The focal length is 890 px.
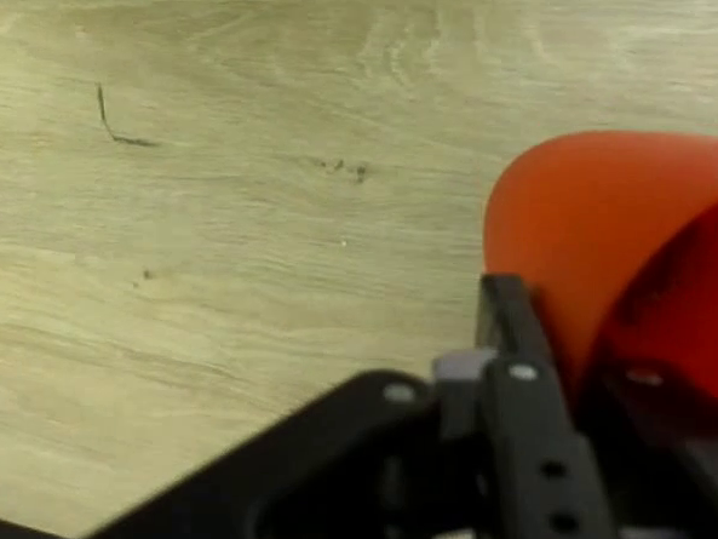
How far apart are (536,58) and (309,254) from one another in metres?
0.137

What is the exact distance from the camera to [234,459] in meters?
0.106

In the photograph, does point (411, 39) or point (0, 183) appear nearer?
point (411, 39)

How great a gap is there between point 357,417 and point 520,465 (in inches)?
0.97

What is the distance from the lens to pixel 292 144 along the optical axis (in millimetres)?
393

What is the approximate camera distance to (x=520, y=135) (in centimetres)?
35.5

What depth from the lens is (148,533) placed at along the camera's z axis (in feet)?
0.307

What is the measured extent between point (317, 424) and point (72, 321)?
399mm

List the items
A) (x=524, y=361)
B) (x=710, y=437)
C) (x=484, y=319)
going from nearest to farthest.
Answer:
(x=710, y=437), (x=524, y=361), (x=484, y=319)

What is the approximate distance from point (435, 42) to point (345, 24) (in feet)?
0.128

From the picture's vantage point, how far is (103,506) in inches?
20.65

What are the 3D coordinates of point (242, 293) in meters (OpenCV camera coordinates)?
(-0.057, 0.012, 0.433)

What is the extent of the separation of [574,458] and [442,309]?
29.5cm

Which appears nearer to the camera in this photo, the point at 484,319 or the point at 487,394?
the point at 487,394

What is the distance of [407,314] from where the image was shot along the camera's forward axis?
0.402 m

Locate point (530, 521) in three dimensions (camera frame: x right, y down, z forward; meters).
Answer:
(0.017, 0.025, 0.089)

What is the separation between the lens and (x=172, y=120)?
41.2 centimetres

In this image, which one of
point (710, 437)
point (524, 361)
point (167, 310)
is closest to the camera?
point (710, 437)

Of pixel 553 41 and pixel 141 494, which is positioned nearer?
pixel 553 41

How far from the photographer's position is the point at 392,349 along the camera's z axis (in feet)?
1.350

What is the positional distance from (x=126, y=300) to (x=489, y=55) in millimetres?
230

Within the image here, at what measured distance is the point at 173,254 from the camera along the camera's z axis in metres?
0.440

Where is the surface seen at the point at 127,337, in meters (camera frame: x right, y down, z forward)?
(-0.123, 0.036, 0.471)
